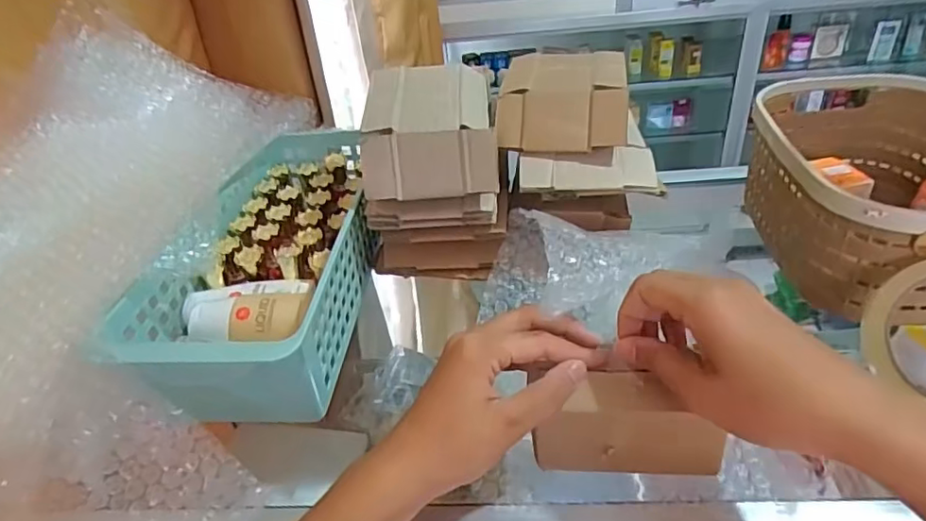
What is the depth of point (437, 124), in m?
0.42
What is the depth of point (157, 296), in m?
0.42
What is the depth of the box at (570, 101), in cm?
46.5
